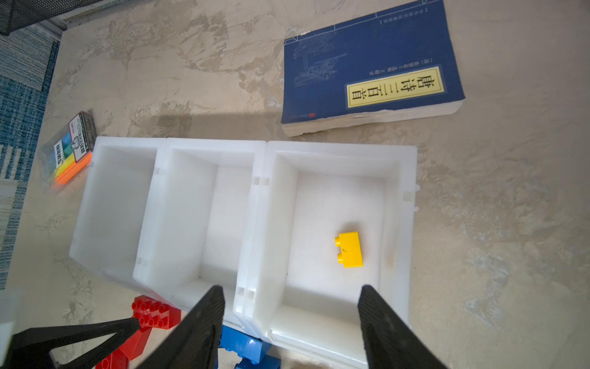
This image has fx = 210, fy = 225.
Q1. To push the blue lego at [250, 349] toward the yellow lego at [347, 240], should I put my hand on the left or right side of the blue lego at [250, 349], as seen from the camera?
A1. left

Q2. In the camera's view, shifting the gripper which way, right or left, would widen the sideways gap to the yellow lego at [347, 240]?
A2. left

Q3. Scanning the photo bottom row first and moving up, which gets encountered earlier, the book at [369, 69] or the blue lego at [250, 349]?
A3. the blue lego

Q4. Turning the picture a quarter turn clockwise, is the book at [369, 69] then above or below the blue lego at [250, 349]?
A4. below

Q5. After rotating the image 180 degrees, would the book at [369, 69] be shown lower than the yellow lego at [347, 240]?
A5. yes

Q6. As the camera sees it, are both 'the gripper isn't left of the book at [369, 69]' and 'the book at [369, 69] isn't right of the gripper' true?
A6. no

